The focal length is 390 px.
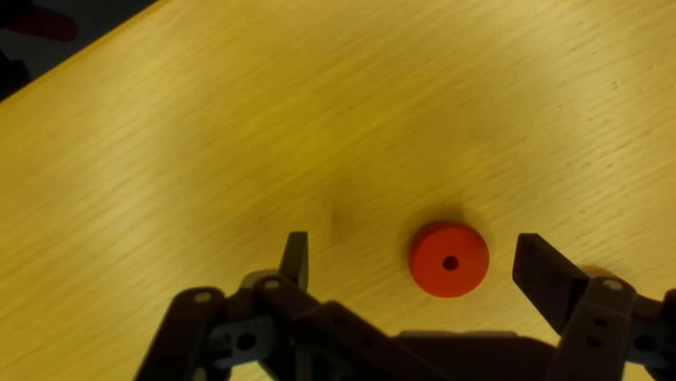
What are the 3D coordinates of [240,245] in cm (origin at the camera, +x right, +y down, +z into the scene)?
(-4.9, 2.6, 18.9)

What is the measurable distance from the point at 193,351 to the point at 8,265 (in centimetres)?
17.0

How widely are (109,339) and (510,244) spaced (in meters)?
0.211

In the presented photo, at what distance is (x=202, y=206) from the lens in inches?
7.29

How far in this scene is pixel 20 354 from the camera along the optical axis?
205 millimetres

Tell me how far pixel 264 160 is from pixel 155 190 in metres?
0.054

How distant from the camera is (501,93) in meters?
0.173

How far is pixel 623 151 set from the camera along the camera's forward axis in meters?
0.179

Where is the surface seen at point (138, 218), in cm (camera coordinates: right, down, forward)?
(-9.7, 1.2, 18.7)

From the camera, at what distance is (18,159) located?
18.4 centimetres

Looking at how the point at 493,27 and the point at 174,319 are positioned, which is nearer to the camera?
the point at 174,319

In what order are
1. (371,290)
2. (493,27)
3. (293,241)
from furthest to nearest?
1. (371,290)
2. (493,27)
3. (293,241)

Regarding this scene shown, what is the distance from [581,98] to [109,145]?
215 mm

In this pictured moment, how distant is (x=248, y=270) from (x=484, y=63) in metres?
0.146

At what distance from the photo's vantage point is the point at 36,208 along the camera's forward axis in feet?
0.614

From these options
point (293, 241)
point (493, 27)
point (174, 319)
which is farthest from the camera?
point (493, 27)

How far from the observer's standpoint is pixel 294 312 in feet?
0.324

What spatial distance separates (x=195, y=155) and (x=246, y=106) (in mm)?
34

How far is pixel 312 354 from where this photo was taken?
0.092 m

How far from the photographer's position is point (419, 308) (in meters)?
0.197

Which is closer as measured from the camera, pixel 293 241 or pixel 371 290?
pixel 293 241

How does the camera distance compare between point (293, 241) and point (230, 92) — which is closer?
point (293, 241)

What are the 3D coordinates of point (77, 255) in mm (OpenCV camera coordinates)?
(-129, 31, 192)
